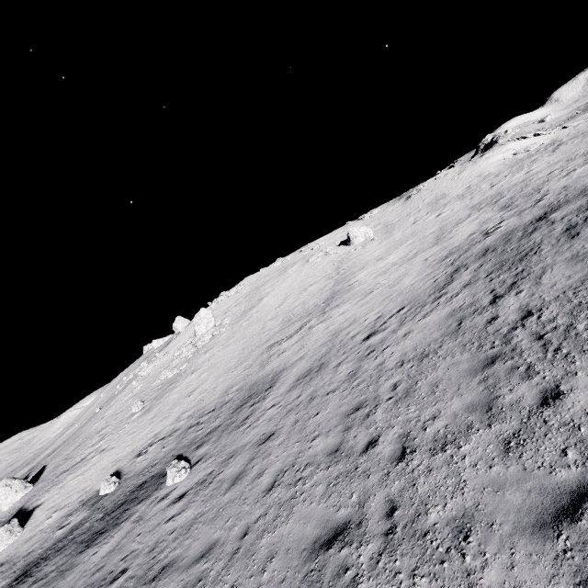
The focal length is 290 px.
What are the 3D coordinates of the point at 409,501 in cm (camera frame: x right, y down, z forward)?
(224, 403, 572)

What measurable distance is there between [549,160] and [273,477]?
34.2m

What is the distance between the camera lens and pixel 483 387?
726cm

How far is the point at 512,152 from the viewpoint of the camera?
37.7 meters

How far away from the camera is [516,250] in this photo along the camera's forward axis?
13656mm

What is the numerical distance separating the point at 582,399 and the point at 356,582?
17.3 feet

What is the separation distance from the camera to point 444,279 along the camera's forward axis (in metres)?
15.7

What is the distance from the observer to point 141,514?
11859 mm

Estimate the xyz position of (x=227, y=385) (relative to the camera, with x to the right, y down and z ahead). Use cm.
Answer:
(-485, 666, 2141)

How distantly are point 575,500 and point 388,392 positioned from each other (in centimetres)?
533

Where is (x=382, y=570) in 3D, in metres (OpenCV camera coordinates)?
(1.48, 4.60, 4.90)

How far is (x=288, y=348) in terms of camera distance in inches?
820

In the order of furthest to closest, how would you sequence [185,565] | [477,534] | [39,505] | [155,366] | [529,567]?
[155,366] → [39,505] → [185,565] → [477,534] → [529,567]

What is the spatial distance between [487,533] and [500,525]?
0.23 metres

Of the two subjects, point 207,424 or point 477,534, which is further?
point 207,424

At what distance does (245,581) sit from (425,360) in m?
7.59

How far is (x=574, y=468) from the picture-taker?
181 inches

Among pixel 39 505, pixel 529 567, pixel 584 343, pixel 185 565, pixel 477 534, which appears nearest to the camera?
pixel 529 567

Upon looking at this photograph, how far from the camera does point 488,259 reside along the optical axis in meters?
14.7

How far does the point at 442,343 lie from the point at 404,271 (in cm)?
1201

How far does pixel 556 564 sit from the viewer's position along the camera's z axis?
3766 mm

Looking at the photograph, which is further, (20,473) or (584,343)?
(20,473)
